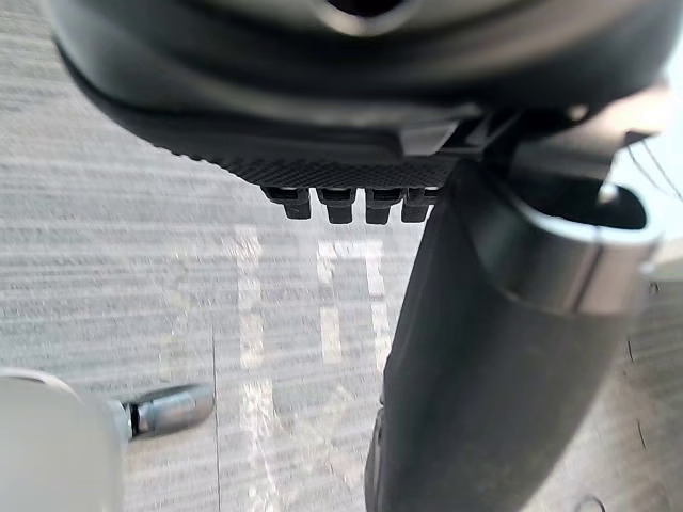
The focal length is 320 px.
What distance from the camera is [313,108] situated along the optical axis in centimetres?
4.7

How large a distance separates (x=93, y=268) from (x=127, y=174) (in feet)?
0.60

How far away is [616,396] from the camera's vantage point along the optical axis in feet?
3.33

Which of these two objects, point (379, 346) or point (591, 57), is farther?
point (379, 346)

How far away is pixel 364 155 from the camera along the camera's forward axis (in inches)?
2.22

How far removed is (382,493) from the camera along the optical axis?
83 mm

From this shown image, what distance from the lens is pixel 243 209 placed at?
2.139ft

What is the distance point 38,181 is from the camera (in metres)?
0.52

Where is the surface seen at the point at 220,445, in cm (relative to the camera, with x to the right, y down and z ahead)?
(-23.0, 29.1, 53.1)

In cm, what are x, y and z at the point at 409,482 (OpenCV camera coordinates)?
(1.1, 4.6, 7.0)

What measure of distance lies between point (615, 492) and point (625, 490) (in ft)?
0.19

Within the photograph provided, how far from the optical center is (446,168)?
62mm

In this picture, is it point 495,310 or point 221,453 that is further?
point 221,453

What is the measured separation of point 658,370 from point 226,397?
1.48 meters

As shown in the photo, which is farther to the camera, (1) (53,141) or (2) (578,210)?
(1) (53,141)

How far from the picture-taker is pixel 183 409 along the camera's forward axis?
51.5 cm

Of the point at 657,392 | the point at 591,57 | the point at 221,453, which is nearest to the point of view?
the point at 591,57

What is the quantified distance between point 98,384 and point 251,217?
1.244 feet

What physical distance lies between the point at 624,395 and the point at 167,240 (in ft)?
4.55

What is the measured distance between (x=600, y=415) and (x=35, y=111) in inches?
60.69

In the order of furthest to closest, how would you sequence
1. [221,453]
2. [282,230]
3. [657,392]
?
[657,392] → [282,230] → [221,453]

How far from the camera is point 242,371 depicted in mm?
574

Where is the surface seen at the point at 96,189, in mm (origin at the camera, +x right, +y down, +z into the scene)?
(-457, -146, 552)
